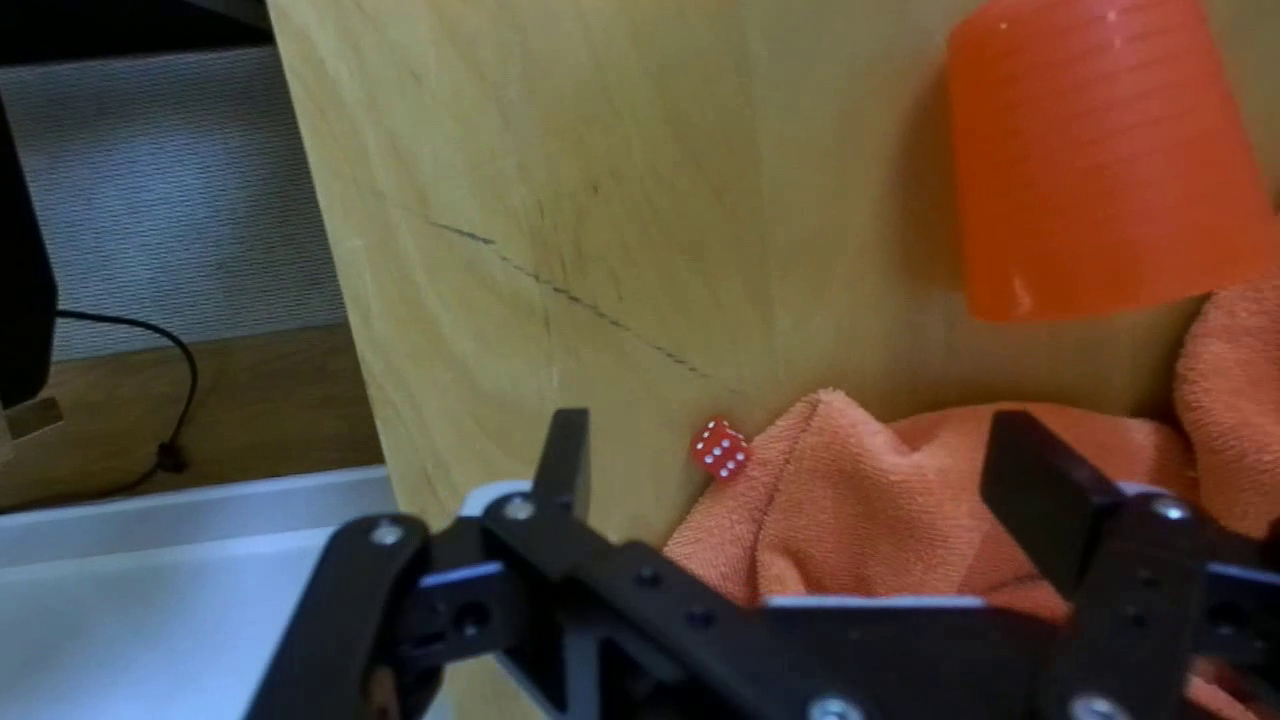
Calculate the distance from the orange cup at (1117, 221) to the red die at (722, 453). Use centimetres.
13.3cm.

Of the two, the red die at (722, 453) and the orange cup at (1117, 221), which one is farther back?
The red die.

What's the minimum gripper opening that fits around the red die at (722, 453)? Use centimetres.
1.9cm.

